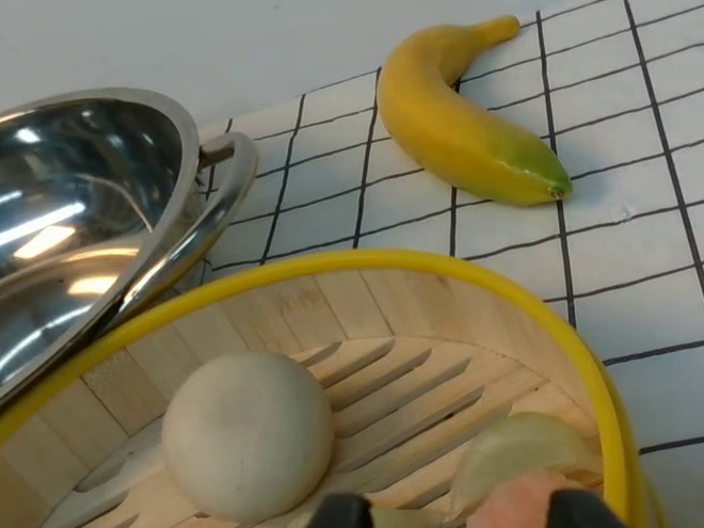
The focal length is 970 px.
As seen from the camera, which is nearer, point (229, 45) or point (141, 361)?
point (141, 361)

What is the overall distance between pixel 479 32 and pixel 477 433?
307 millimetres

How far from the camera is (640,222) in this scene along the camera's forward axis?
37.5 cm

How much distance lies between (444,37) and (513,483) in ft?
1.067

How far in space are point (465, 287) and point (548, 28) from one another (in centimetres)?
28.0

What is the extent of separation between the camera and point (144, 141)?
48.1 cm

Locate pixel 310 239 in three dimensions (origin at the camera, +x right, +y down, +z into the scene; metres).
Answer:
(-0.019, -0.012, 0.465)

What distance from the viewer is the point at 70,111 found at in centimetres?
50.9

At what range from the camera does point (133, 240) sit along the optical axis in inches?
19.27

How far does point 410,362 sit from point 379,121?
0.229 meters

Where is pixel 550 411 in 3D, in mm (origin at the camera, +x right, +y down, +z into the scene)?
(59, 44, 283)

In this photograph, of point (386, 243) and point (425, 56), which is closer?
point (386, 243)

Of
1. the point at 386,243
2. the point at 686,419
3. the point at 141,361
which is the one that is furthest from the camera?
the point at 386,243

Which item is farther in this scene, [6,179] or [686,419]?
[6,179]

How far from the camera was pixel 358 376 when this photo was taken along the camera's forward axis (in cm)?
33.1

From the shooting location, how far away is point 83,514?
33.5 cm

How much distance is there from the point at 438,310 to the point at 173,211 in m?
0.123

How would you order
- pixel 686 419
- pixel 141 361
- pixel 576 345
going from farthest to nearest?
pixel 141 361 > pixel 686 419 > pixel 576 345

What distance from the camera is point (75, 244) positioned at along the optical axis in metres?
0.514

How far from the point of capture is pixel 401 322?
0.334 meters

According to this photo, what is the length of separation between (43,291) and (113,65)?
6.35 inches

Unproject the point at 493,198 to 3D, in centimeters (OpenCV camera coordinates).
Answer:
(6.1, -2.8, 41.8)

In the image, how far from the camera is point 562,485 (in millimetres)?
244
